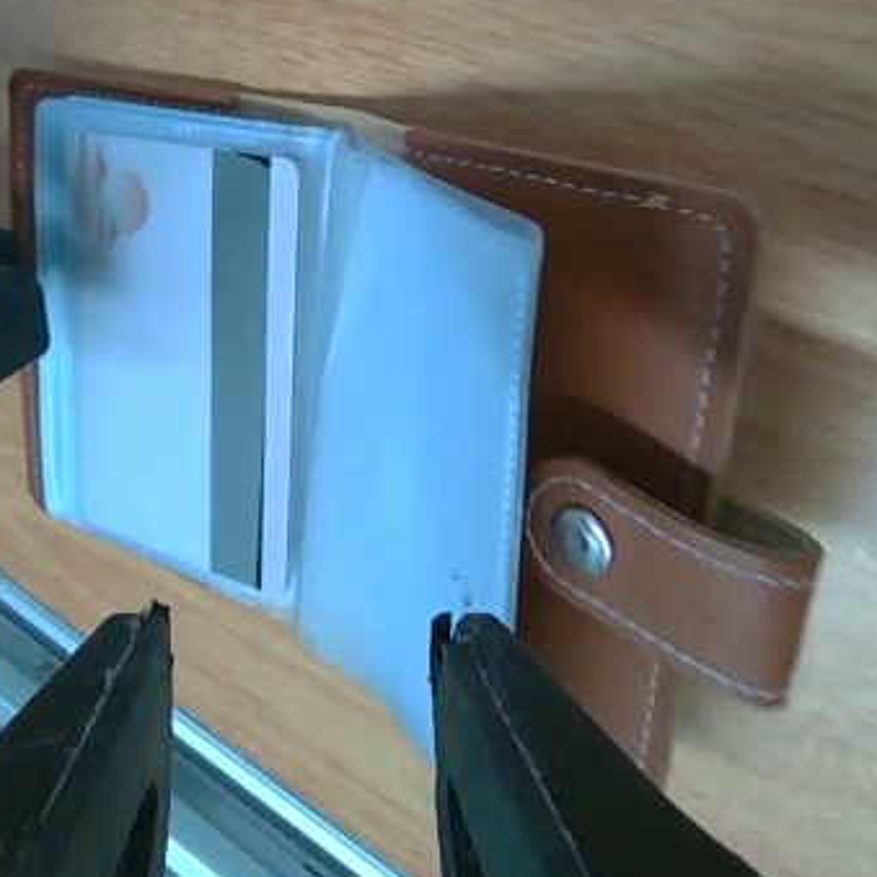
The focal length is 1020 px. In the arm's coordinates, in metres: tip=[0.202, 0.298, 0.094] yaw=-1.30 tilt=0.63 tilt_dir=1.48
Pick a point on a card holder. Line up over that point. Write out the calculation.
Card holder: pixel (655, 585)
Going straight down, the gripper lands at: (525, 480)
Error right in the picture ~ 0.017 m
Error up in the picture ~ -0.012 m
Picture right, in the arm's axes = (cos(yaw), sin(yaw)) = (cos(-1.30), sin(-1.30)) = (0.267, -0.964)
Picture up, in the arm's axes = (-sin(yaw), cos(yaw)) = (0.964, 0.267)
Move = error right * picture right + error up * picture up = 0.017 * (0.267, -0.964) + (-0.012) * (0.964, 0.267) = (-0.007, -0.020) m
Goal = tip + move = (0.202, 0.298) + (-0.007, -0.020) = (0.195, 0.278) m
Length of the move = sqrt((-0.007)**2 + (-0.020)**2) = 0.021 m
Lined up before moving (within 0.02 m)? 0.021 >= 0.02, so no
